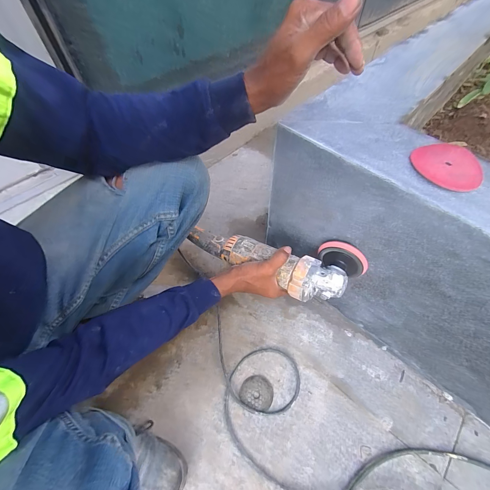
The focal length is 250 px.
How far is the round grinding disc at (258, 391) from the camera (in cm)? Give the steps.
Edge pixels: (257, 374), (257, 411)
True span ~ 7.9 cm
Apparent span = 411 - 374 = 37 px
Depth = focal length * true span / apparent span = 250 * 7.9 / 37 = 53.4 cm
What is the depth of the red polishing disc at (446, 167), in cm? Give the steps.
Edge pixels: (409, 157), (483, 175)
True span ~ 10.7 cm
Apparent span = sqrt((483 - 409)**2 + (175 - 157)**2) = 76 px
Depth = focal length * true span / apparent span = 250 * 10.7 / 76 = 35.2 cm
